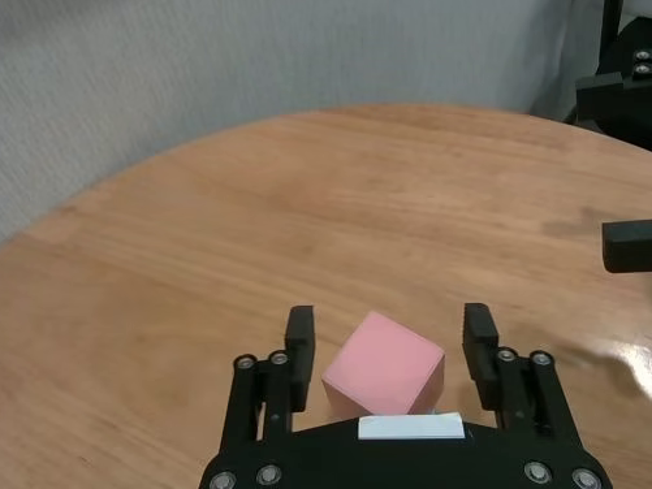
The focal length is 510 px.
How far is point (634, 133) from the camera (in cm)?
90.6
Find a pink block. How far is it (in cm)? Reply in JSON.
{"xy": [383, 373], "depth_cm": 16.4}
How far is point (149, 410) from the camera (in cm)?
25.8
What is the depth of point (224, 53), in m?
0.460
